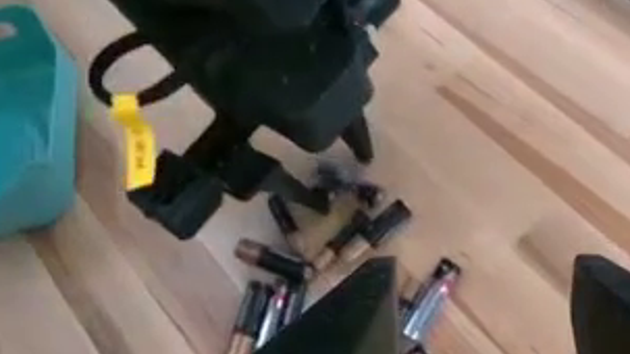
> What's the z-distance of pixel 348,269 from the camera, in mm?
Looks like 413 mm.
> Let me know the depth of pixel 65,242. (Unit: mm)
It's about 481 mm away.
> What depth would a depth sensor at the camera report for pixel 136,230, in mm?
Approximately 469 mm.
